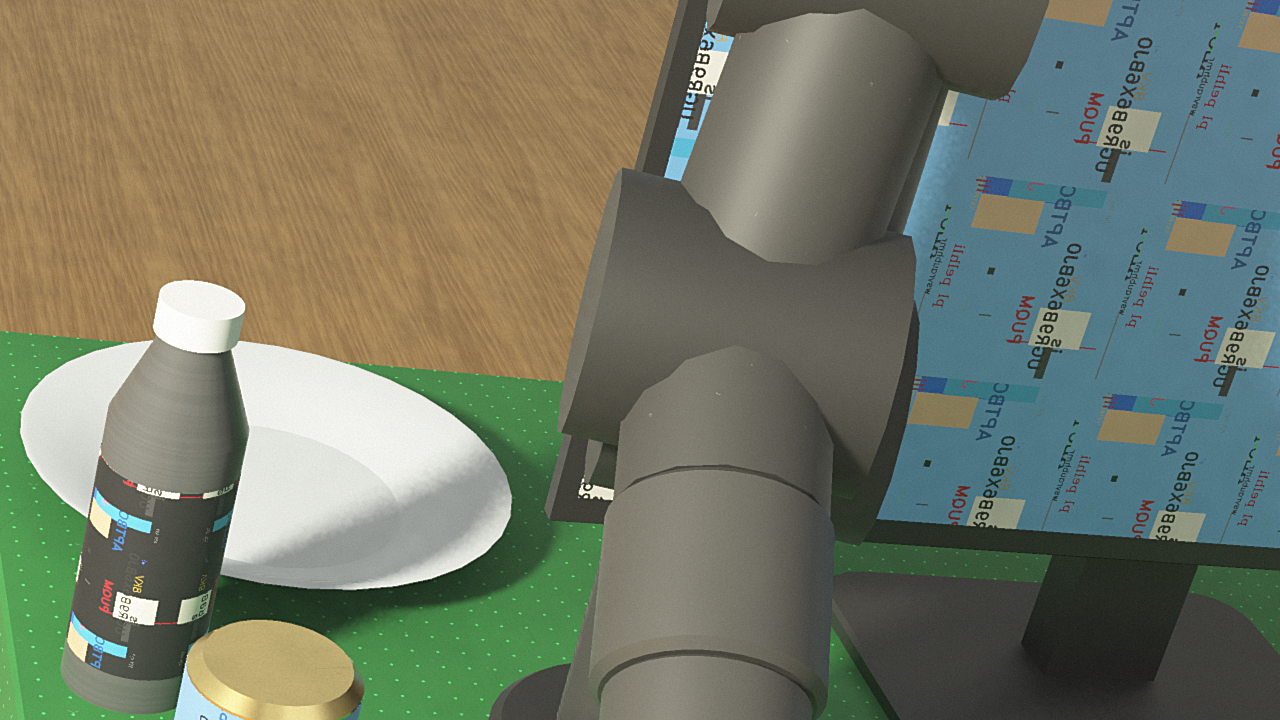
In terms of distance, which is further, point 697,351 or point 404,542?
point 404,542

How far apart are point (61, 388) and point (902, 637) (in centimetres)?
37.5

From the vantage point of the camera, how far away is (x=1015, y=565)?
1267 mm

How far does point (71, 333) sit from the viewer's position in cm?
281.3

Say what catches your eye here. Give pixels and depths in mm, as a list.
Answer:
- plate (309, 468): 1174 mm

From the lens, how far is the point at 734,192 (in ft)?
2.727

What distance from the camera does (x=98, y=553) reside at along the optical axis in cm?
96.4

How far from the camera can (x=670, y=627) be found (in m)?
0.767

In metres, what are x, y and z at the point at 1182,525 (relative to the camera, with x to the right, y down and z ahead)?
(0.227, 0.069, 1.126)

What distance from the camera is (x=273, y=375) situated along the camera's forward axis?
121.8cm

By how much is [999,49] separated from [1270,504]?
0.379m

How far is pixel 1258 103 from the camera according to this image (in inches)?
40.77

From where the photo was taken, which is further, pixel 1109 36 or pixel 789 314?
pixel 1109 36

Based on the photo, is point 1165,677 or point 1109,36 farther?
point 1165,677

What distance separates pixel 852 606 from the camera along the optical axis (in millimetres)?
1171

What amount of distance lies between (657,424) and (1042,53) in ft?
0.880

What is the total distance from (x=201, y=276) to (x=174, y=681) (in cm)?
206.2

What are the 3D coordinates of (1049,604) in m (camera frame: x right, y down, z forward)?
(0.176, 0.105, 1.159)
